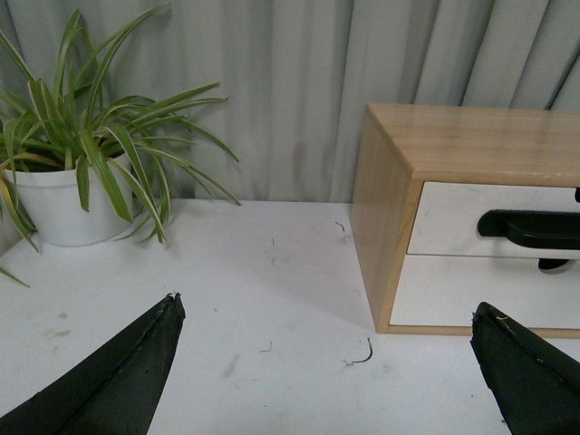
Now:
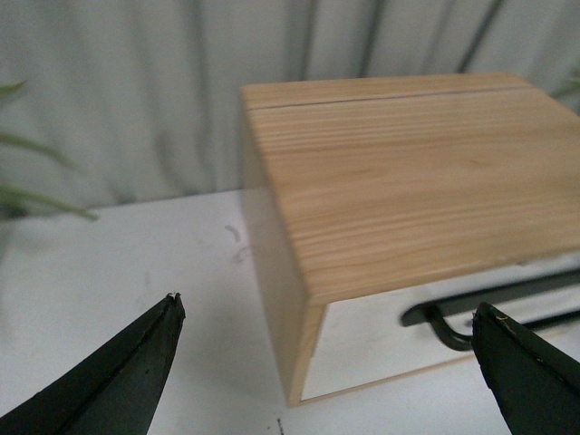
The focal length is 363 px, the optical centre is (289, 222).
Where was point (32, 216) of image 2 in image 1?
[197, 198]
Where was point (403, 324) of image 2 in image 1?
[481, 234]
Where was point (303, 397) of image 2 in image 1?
[391, 319]
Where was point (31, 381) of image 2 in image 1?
[188, 280]
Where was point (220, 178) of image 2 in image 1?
[334, 189]
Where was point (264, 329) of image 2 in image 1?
[361, 285]
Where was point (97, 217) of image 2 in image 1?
[240, 204]
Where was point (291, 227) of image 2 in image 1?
[401, 148]
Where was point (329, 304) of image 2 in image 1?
[424, 183]
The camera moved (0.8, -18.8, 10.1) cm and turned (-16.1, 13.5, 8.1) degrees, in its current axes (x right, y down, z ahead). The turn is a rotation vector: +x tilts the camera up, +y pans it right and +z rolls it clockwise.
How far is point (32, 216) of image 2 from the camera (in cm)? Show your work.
Match in image 1: (197, 198)
Lens distortion: small
With the camera's turn undone = (197, 198) rotated by (16.1, -13.5, -8.1) degrees = (78, 105)
Parallax in y = 105 - 216 = -111 px
Pixels from centre = 105 - 222 = -117 px
Depth = (focal length · move down - pixels from centre · move ahead) / parallax = (363 · (-18.8) - (-117) · 10.1) / (-111) = (-6824.4 - (-1181.7)) / (-111) = -5642.7 / (-111) = 50.8 cm
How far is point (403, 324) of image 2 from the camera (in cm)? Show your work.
Match in image 1: (481, 234)
Lens distortion: small
With the camera's turn undone = (481, 234) rotated by (16.1, -13.5, -8.1) degrees = (380, 113)
Parallax in y = 113 - 324 = -211 px
Pixels from centre = 113 - 222 = -109 px
Depth = (focal length · move down - pixels from centre · move ahead) / parallax = (363 · (-18.8) - (-109) · 10.1) / (-211) = (-6824.4 - (-1100.9)) / (-211) = -5723.5 / (-211) = 27.1 cm
